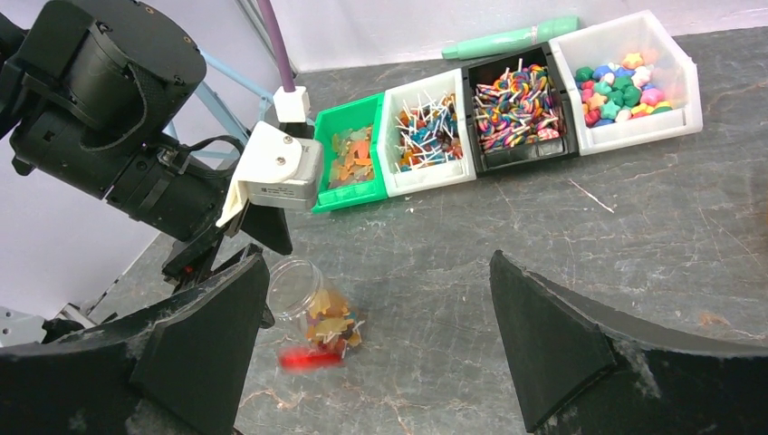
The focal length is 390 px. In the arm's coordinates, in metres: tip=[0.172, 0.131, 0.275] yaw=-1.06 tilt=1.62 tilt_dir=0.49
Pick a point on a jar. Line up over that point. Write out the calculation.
Jar: at (308, 304)
Where the gripper would land: (502, 433)
Offset right in the image ~ -0.141 m
Offset up in the image ~ 0.098 m
Image right, in the arm's axes = (cos(yaw), sin(yaw)) = (cos(-1.06), sin(-1.06)) = (0.489, -0.872)
Image up, in the arm's axes = (-sin(yaw), cos(yaw)) = (0.872, 0.489)
Move = offset right * image right + offset up * image up = -0.141 * (0.489, -0.872) + 0.098 * (0.872, 0.489) = (0.017, 0.171) m
New position = tip + move = (0.172, 0.131) + (0.017, 0.171) = (0.189, 0.302) m
Distance to move = sqrt(0.017**2 + 0.171**2) = 0.172 m
Lined up before the move (within 0.02 m)? 0.172 >= 0.02, so no
